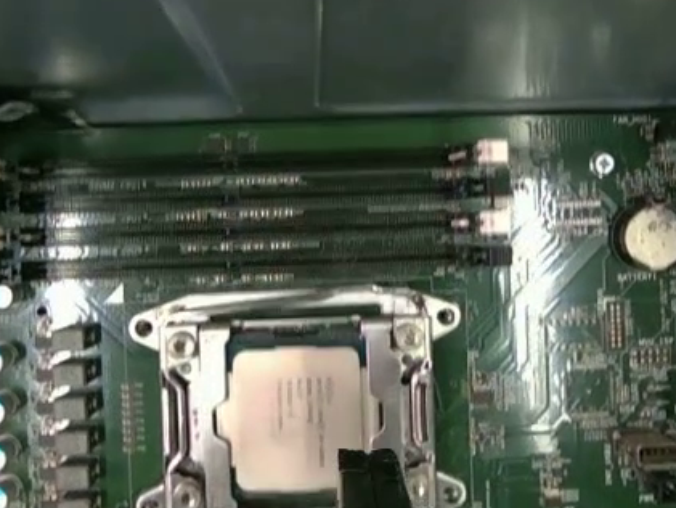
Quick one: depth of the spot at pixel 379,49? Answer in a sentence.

The z-distance from the camera to the spot at pixel 379,49 is 131 mm.

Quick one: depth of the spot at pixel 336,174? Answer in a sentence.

The z-distance from the camera to the spot at pixel 336,174 is 197 mm.

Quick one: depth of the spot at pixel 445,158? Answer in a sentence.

The z-distance from the camera to the spot at pixel 445,158 is 197 mm.

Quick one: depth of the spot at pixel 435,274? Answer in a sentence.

The z-distance from the camera to the spot at pixel 435,274 is 201 mm.

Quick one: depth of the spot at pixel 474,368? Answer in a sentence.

The z-distance from the camera to the spot at pixel 474,368 is 203 mm.

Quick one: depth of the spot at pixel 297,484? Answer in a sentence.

The z-distance from the camera to the spot at pixel 297,484 is 194 mm.

